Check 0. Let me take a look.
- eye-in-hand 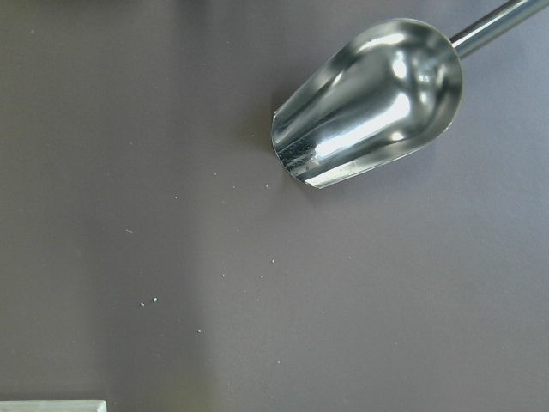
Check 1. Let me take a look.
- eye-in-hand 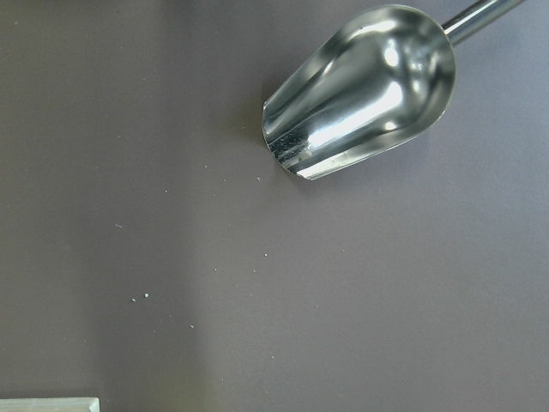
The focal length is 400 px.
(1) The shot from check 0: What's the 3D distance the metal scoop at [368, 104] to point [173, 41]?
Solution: 164 mm.
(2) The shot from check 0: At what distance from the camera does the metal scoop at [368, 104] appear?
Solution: 305 mm.
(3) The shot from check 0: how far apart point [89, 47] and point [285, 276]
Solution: 245 mm.
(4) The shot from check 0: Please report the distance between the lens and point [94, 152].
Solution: 321 mm.
